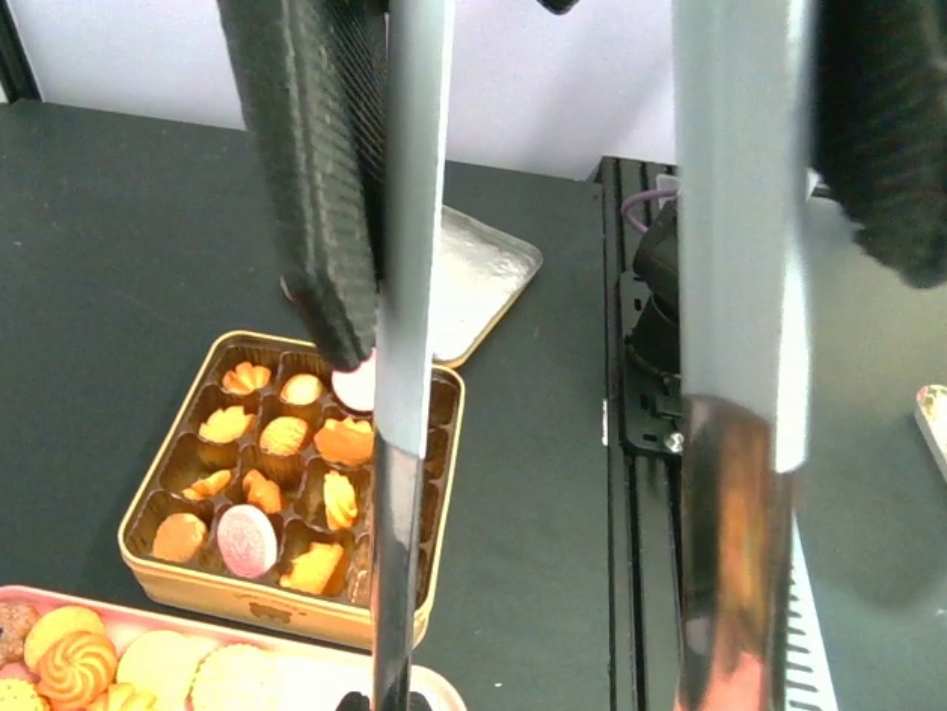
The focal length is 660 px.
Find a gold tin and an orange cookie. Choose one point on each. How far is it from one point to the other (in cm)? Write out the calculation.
Gold tin: pixel (190, 584), depth: about 36.8 cm
Orange cookie: pixel (80, 660), depth: about 35.8 cm
Gap across the image: about 7.0 cm
Depth gap = 36.8 - 35.8 = 1.0 cm
Straight-line distance = sqrt(gap across the image^2 + depth gap^2) = sqrt(7.0^2 + 1.0^2) = 7.1 cm
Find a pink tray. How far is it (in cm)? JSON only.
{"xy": [324, 672], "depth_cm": 37.5}
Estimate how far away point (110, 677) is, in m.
0.362
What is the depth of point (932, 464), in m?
0.490
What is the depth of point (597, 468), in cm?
48.0
